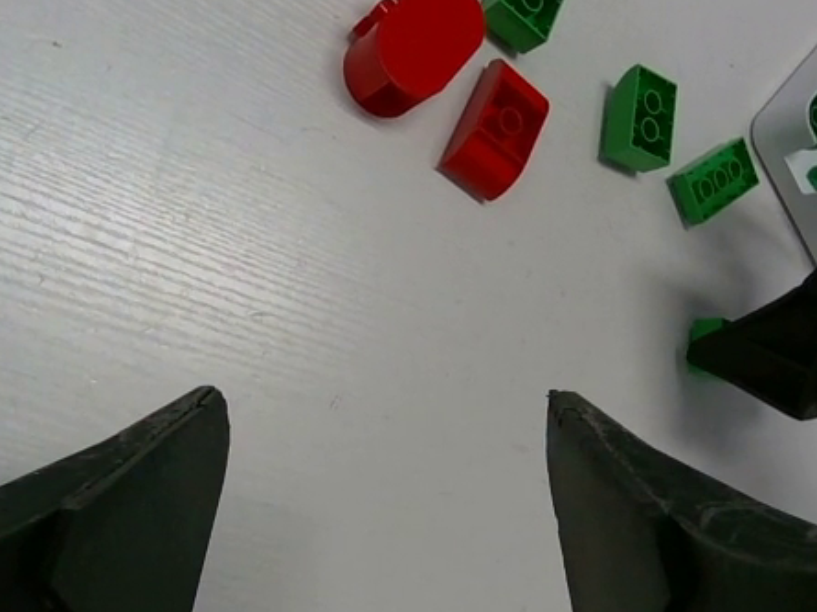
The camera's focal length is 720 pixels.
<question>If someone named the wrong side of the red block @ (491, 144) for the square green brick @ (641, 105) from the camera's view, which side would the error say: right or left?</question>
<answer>Left.</answer>
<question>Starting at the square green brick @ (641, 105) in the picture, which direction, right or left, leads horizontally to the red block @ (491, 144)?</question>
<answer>Left.</answer>
